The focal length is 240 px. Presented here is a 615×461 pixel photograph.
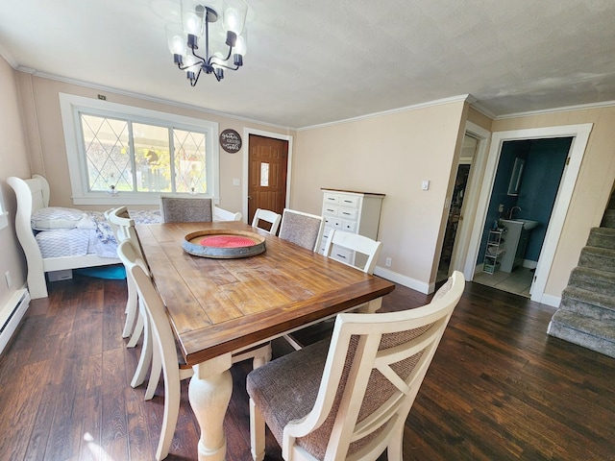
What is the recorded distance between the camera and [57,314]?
203 cm

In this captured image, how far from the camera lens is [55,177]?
287 centimetres

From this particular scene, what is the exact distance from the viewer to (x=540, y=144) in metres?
3.97

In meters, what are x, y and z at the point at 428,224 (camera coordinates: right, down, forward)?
(1.41, -0.07, 2.83)

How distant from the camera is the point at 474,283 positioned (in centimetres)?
335

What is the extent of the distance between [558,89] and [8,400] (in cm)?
452

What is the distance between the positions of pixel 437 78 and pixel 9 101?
3.94m

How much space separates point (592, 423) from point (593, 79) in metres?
2.49

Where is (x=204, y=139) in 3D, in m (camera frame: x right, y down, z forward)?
(-1.65, -1.45, 3.86)

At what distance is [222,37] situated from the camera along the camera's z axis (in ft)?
5.82

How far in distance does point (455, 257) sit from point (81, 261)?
14.8ft

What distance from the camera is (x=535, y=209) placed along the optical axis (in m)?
4.09

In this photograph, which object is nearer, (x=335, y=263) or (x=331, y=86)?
(x=335, y=263)

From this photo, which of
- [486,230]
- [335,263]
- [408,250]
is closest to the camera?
[335,263]

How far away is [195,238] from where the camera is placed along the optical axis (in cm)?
170

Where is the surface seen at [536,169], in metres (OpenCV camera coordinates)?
(3.84, -1.02, 4.04)

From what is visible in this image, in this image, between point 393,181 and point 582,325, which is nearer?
point 582,325

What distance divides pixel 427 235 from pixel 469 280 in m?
1.21

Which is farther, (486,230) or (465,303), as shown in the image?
(486,230)

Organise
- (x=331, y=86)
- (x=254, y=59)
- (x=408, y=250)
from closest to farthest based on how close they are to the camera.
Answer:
1. (x=254, y=59)
2. (x=331, y=86)
3. (x=408, y=250)

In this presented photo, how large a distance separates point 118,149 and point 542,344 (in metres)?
5.12

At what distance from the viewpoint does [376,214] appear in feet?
10.6

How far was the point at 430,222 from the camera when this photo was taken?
9.18 ft
